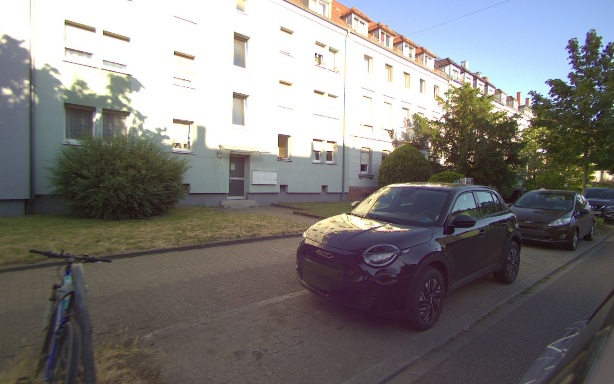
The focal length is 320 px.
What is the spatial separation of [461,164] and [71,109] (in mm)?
20645

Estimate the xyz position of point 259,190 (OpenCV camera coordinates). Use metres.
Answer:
(-2.22, 0.13, 16.14)

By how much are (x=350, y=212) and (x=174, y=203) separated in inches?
320

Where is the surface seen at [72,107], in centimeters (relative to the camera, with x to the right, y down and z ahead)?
(-827, -281, 1139)

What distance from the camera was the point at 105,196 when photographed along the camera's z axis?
899cm

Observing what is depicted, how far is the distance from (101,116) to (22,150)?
2625 millimetres

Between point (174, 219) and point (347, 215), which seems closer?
point (347, 215)

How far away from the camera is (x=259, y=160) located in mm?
16122

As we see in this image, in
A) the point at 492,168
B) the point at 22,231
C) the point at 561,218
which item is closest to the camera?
the point at 22,231

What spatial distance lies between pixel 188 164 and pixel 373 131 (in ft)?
43.2

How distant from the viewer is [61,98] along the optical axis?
1090cm

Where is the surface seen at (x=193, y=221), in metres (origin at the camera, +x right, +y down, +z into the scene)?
(-3.19, 0.92, 9.28)

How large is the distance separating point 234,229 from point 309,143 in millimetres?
10825

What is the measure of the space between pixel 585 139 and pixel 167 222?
15607 millimetres

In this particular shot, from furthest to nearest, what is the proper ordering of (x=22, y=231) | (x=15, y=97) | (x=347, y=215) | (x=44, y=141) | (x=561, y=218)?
(x=44, y=141) → (x=15, y=97) → (x=561, y=218) → (x=22, y=231) → (x=347, y=215)

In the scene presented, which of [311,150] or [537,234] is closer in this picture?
[537,234]

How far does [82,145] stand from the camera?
11.1 meters

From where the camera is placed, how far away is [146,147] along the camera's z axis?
10294mm

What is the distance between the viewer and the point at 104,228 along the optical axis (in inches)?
307

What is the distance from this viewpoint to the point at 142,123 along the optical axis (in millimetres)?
12573

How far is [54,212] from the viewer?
1069 centimetres

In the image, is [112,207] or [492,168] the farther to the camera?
[492,168]

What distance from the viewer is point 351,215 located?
4.41 meters
